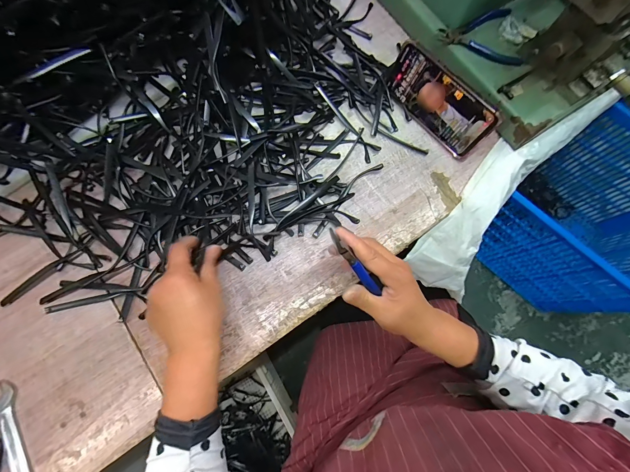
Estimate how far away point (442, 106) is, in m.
0.41
